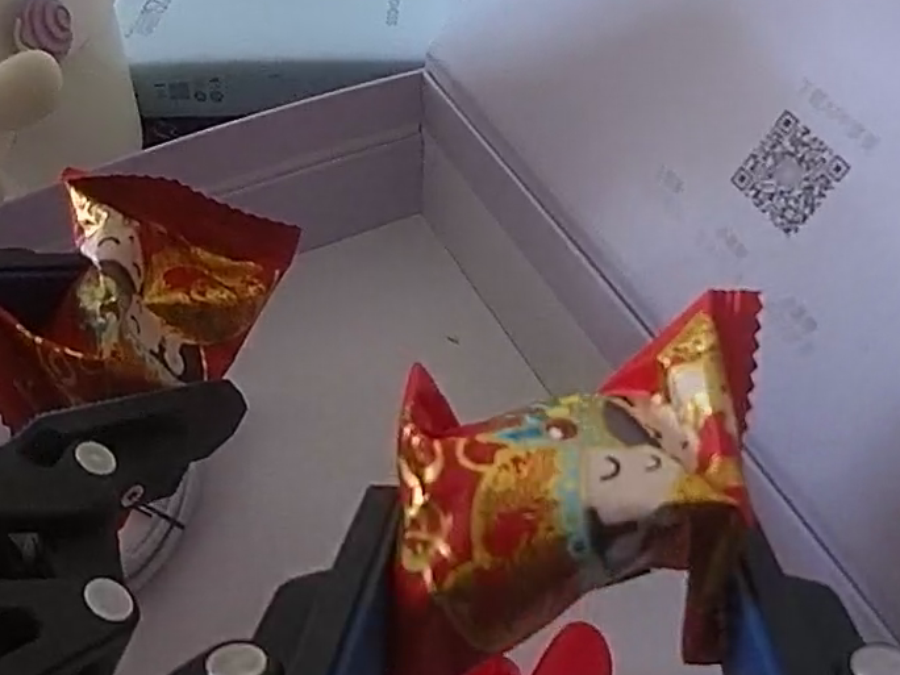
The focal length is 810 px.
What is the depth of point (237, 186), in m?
0.215
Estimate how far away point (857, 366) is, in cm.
14.1
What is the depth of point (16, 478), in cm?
9.3
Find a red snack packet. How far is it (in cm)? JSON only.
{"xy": [544, 504], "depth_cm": 9.0}
